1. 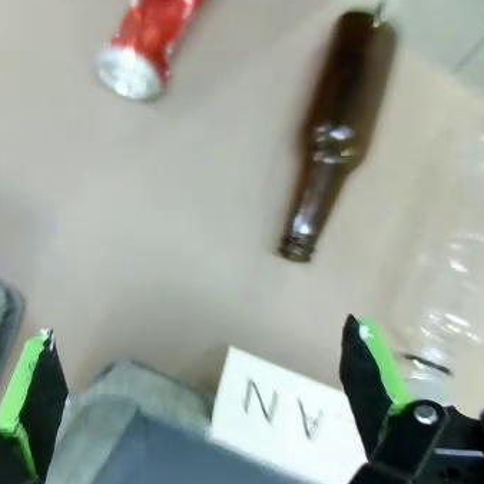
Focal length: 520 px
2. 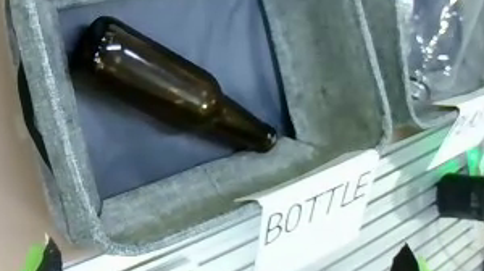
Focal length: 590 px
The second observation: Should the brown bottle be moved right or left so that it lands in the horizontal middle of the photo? right
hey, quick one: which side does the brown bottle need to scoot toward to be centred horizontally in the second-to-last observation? left
